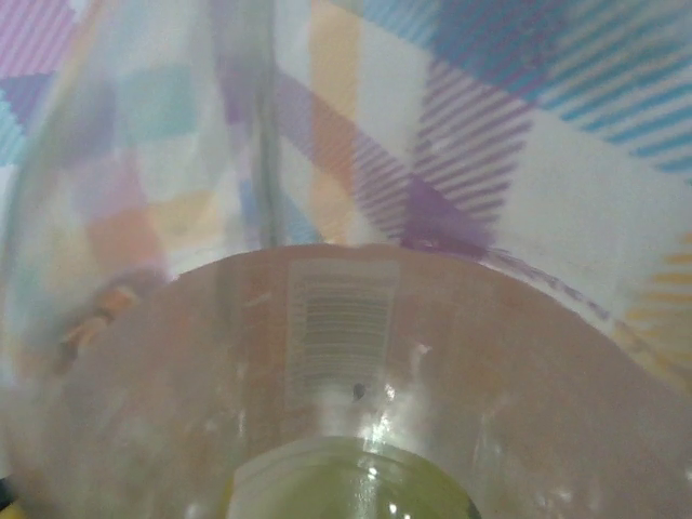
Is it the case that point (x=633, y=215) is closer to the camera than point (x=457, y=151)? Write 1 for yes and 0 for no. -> 1
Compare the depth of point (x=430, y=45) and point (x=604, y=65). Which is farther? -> Point (x=430, y=45)
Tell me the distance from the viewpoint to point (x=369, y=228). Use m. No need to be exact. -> 0.42 meters
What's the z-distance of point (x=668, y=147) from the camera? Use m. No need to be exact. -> 0.17 meters
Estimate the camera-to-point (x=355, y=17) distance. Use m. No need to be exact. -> 0.33 meters
